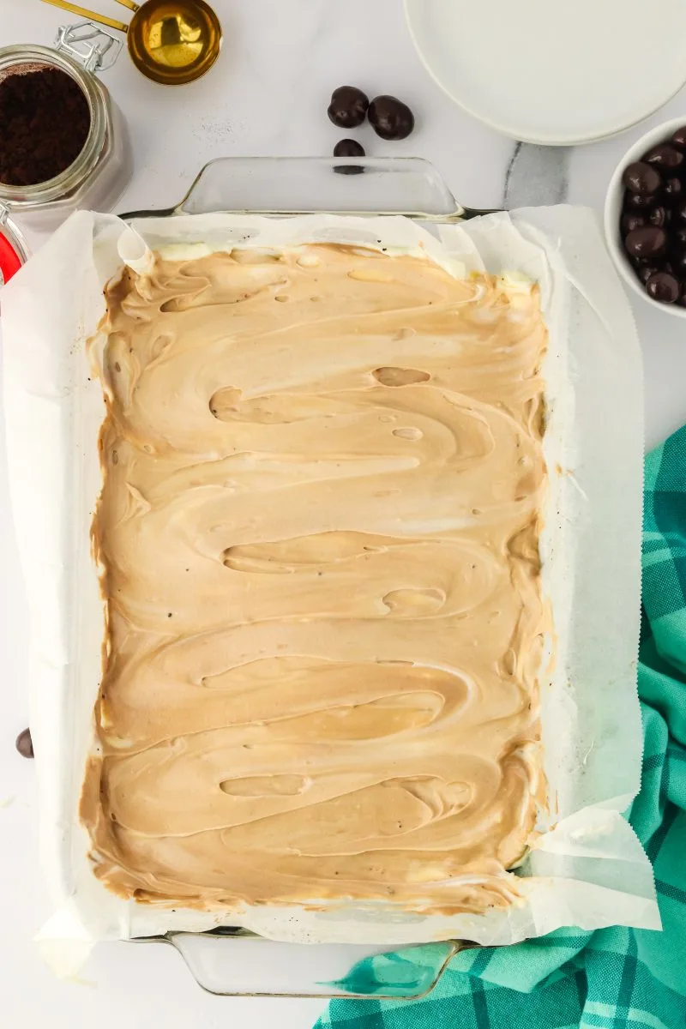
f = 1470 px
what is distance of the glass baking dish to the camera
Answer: 26.3 inches
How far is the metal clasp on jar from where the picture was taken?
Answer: 26.9 inches
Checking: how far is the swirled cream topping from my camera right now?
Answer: 25.5 inches
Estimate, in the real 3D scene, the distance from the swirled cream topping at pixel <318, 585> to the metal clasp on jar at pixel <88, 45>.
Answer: 10.8 inches
